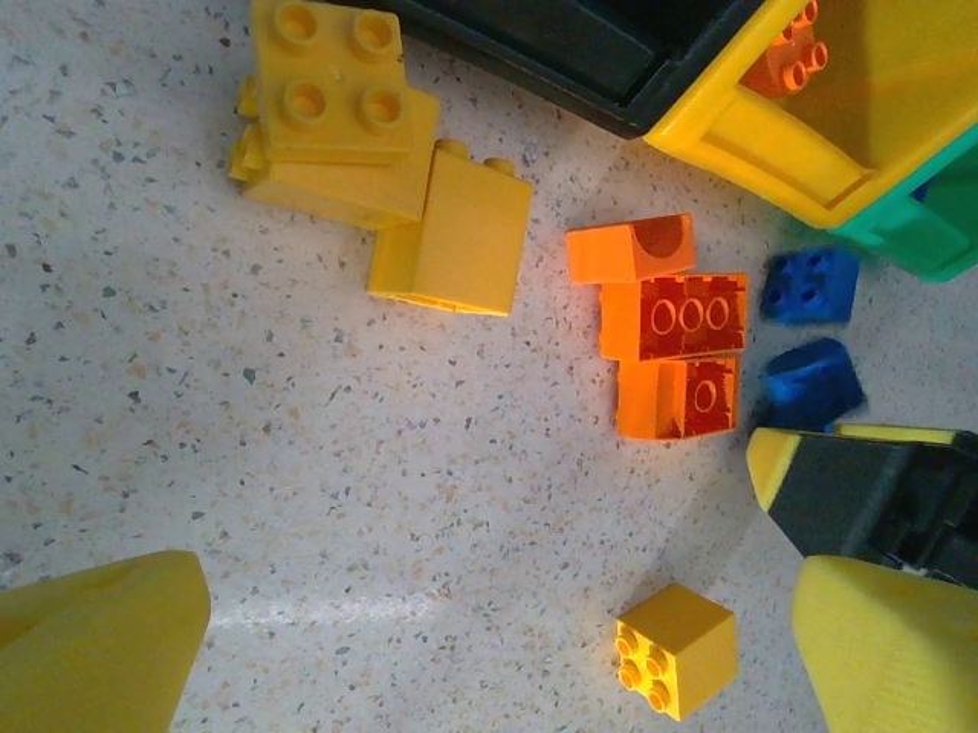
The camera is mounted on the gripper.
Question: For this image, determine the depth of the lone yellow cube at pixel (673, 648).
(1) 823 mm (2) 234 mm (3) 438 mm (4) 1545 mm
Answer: 2

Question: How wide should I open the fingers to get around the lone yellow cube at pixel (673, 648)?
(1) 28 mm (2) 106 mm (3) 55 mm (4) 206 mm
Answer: 3

